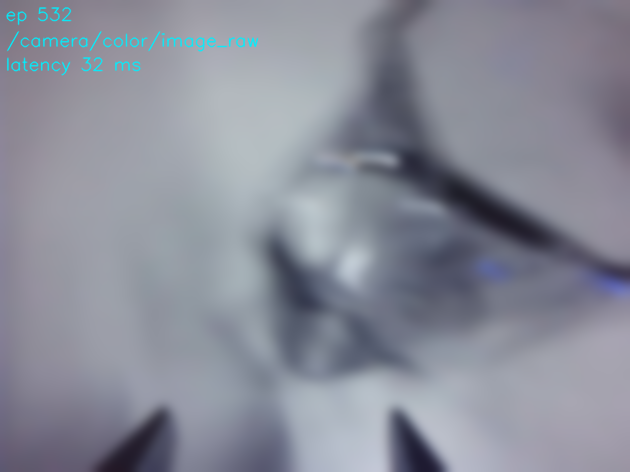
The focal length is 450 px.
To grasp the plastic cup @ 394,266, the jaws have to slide right.
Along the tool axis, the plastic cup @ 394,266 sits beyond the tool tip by 3 inches.
